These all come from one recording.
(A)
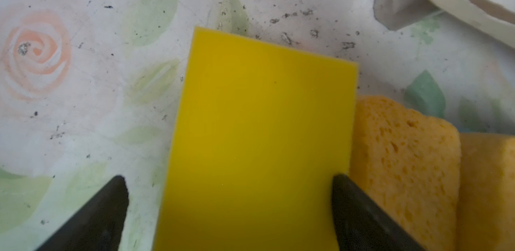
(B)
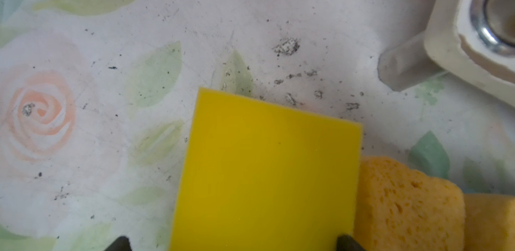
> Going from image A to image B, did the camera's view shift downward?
no
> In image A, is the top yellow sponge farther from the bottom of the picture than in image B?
yes
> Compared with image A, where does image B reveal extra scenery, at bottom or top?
top
